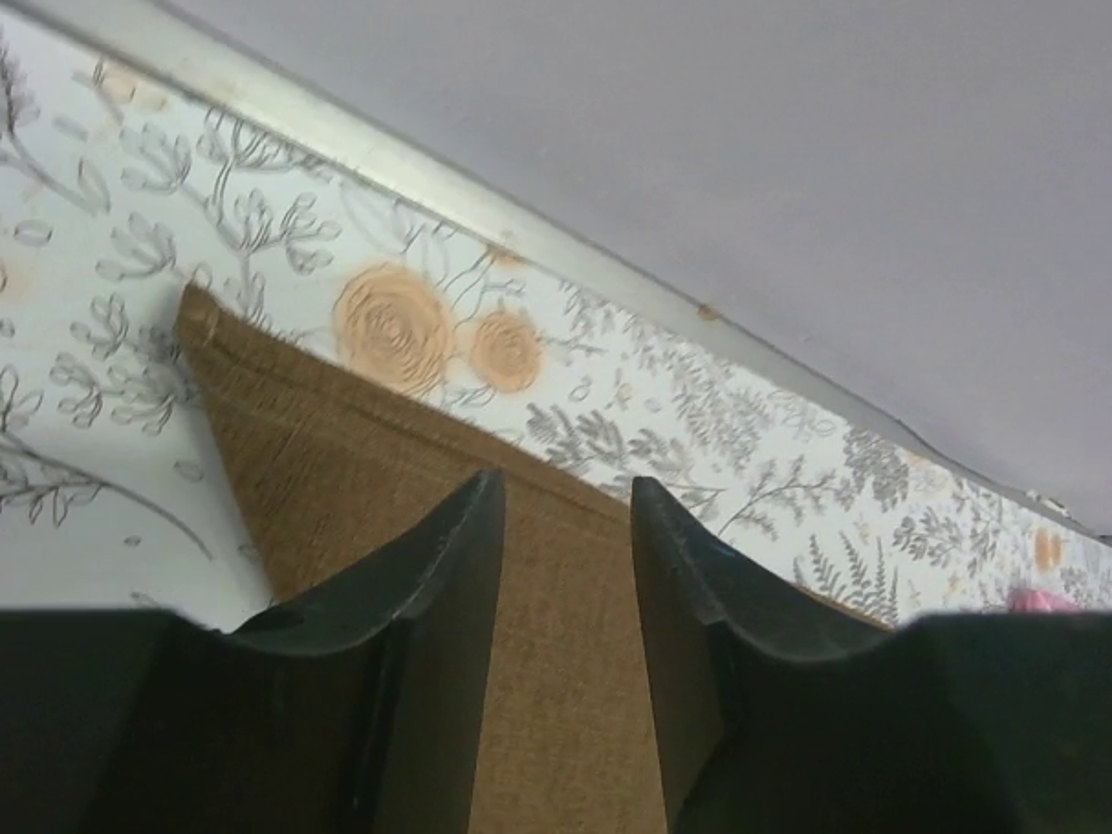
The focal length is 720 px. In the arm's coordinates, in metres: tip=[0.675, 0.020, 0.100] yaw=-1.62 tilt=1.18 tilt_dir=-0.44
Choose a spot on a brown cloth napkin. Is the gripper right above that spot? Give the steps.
Brown cloth napkin: at (336, 460)
Going straight down, the gripper lands at: (387, 493)
Error right in the picture ≈ -0.015 m
Error up in the picture ≈ 0.008 m
Picture right, in the arm's axes = (cos(yaw), sin(yaw)) = (cos(-1.62), sin(-1.62)) = (-0.049, -0.999)
Picture up, in the arm's axes = (-sin(yaw), cos(yaw)) = (0.999, -0.049)
Move = error right * picture right + error up * picture up = -0.015 * (-0.049, -0.999) + 0.008 * (0.999, -0.049) = (0.009, 0.015) m
New position = tip + move = (0.675, 0.020) + (0.009, 0.015) = (0.684, 0.035) m
Distance to move = sqrt(0.009^2 + 0.015^2) = 0.017 m
Lined up (within 0.02 m)? 0.017 < 0.02, so yes
